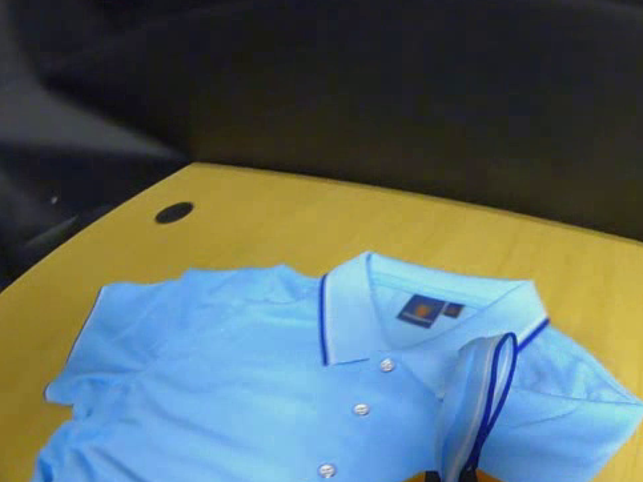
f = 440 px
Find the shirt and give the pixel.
(217,434)

